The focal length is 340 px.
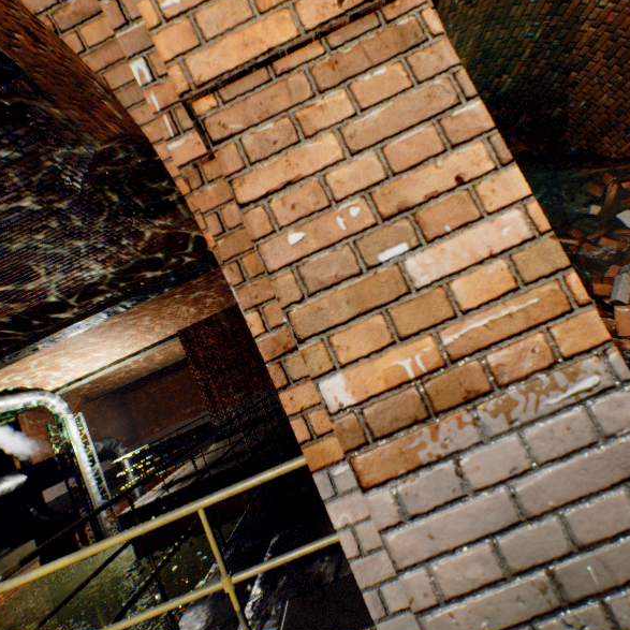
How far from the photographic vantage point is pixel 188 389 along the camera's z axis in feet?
71.7

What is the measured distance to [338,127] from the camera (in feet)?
2.86

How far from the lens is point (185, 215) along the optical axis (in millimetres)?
5462

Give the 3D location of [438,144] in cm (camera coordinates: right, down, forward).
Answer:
(30, -42, 85)

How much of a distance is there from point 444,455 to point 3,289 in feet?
23.4

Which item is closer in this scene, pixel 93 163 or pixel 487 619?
pixel 487 619

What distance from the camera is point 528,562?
0.75 m

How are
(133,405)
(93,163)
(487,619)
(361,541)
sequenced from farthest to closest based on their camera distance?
(133,405) > (93,163) > (361,541) > (487,619)

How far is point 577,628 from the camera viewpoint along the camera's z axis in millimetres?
734

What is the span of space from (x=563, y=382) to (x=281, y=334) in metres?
0.76

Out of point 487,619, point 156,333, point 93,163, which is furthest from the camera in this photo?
point 156,333

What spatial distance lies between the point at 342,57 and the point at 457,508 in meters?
1.13

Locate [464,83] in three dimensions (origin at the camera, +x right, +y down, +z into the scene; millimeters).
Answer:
(368, -573, 852)

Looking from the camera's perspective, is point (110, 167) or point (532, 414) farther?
point (110, 167)

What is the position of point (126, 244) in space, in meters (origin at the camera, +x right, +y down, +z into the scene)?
(-3.14, -1.18, 5.69)

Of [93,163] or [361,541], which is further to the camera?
[93,163]

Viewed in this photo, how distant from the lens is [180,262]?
6.70 meters

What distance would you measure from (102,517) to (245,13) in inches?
580

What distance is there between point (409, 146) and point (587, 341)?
0.61 meters

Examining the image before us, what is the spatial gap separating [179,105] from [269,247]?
2.36 feet

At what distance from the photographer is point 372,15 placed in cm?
89

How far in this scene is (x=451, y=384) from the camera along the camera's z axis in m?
0.80

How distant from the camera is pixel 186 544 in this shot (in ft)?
29.5
